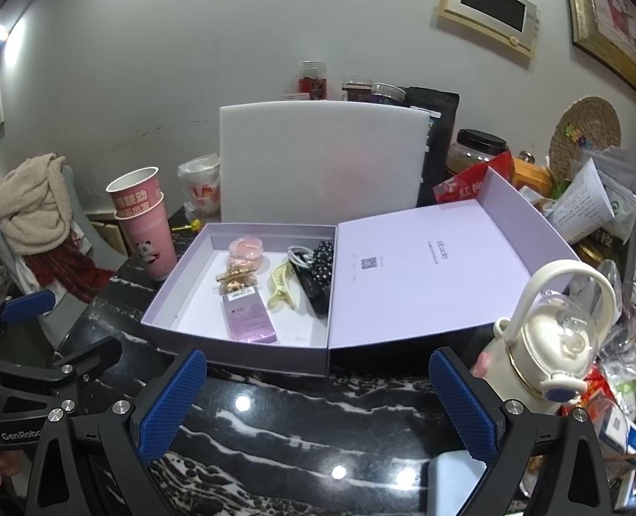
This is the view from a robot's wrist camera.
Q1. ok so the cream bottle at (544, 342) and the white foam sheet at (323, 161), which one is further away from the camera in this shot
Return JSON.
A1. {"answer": "white foam sheet"}

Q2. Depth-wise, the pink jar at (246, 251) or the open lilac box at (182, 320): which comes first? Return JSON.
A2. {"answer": "open lilac box"}

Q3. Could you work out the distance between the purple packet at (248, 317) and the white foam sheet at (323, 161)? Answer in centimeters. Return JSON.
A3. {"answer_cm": 24.8}

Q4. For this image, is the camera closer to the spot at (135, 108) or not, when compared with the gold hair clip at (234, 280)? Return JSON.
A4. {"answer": false}

